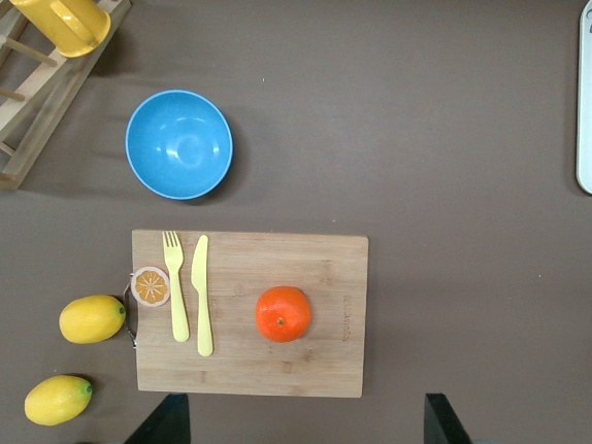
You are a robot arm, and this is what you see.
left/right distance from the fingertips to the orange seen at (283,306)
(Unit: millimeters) left 55
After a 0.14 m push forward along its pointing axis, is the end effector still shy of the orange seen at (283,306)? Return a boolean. true
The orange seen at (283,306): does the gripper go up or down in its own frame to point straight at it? down
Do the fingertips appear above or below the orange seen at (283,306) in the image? below
